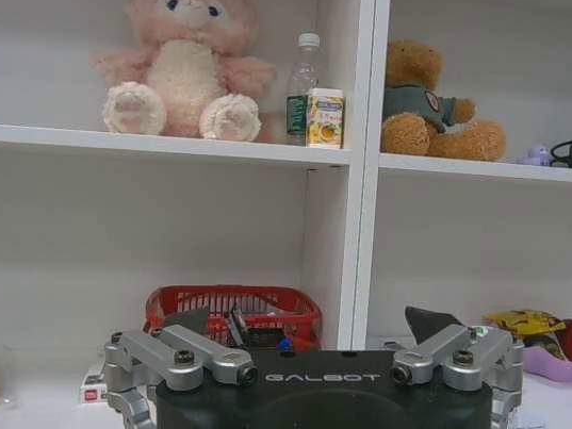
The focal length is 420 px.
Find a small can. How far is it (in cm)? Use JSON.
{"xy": [325, 103], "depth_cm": 53.9}
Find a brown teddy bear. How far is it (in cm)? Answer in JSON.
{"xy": [417, 115], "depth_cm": 55.4}
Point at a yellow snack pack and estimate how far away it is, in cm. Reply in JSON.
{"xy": [523, 323], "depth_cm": 74.0}
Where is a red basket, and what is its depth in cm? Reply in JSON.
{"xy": [263, 303], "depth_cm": 74.4}
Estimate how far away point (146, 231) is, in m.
0.71
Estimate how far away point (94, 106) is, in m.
0.68
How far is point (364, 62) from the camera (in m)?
0.51
